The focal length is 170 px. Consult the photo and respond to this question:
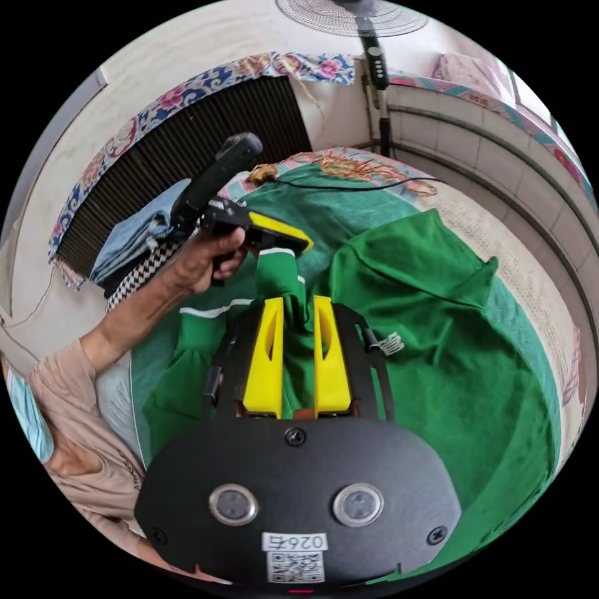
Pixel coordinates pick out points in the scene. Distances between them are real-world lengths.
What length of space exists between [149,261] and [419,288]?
69.4cm

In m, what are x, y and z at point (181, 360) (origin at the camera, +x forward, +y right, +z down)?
(0.318, -0.253, 0.119)

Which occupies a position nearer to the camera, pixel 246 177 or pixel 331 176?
pixel 331 176

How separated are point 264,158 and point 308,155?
0.256 metres

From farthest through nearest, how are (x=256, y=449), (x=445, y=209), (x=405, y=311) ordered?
(x=445, y=209)
(x=405, y=311)
(x=256, y=449)

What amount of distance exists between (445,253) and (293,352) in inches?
13.84

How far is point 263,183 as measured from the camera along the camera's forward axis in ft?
2.140

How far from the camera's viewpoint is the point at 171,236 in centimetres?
38.4

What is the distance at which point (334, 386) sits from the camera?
2.62 inches

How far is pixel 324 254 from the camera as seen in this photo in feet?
1.298

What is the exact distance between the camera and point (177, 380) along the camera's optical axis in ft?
0.998

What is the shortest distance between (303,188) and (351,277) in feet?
1.332

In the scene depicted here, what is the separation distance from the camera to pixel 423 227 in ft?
1.009

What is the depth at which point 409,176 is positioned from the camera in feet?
1.446

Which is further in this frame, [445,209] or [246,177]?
[246,177]

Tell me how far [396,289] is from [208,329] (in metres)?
0.388

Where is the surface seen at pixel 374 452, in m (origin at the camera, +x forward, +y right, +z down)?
(0.039, 0.023, 0.044)

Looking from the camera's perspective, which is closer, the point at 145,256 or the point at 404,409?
the point at 404,409

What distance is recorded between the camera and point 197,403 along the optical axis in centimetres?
27.2

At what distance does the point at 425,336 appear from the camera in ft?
0.769

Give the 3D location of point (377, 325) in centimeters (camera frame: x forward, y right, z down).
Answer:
(25.7, 12.1, 3.1)

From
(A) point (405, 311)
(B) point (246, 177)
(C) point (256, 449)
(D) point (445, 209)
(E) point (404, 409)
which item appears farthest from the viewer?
(B) point (246, 177)

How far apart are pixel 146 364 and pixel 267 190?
748 millimetres
